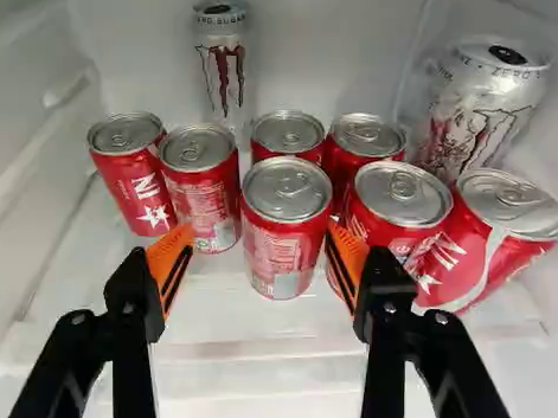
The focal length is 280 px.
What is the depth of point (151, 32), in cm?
30.5
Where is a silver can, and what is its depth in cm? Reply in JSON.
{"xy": [488, 77], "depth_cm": 17.4}
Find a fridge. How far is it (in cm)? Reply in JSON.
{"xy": [30, 8], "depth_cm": 23.4}
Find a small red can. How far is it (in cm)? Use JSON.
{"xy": [199, 152], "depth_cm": 20.0}
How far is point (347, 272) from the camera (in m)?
0.146
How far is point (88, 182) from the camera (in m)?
0.311
